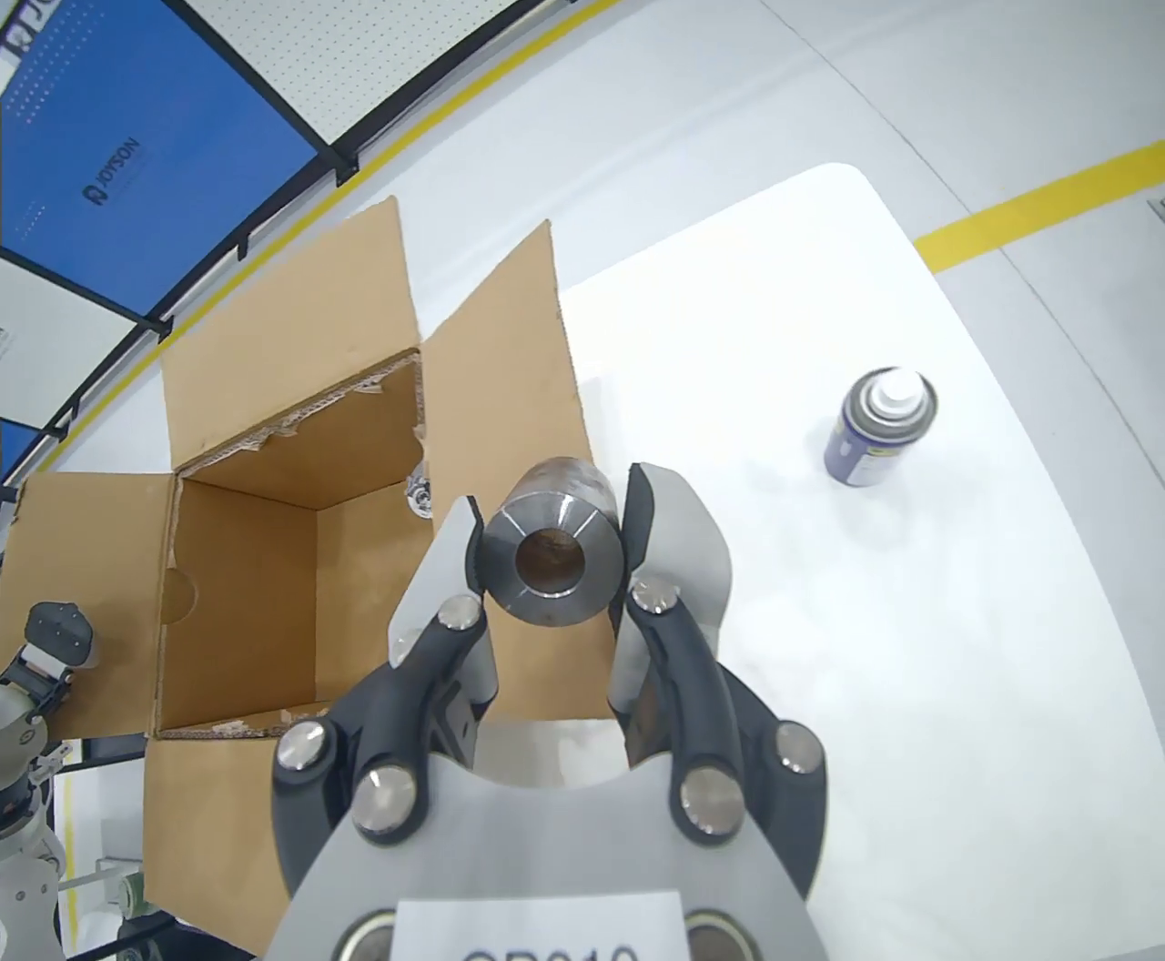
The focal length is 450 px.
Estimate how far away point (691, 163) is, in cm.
124.7
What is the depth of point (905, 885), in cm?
25.5
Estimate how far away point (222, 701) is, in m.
0.385
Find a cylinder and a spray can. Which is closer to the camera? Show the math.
Cylinder: pixel (552, 549), depth ≈ 11.9 cm
Spray can: pixel (892, 405), depth ≈ 22.6 cm
Comparison: 11.9 < 22.6
Closer to the camera: cylinder
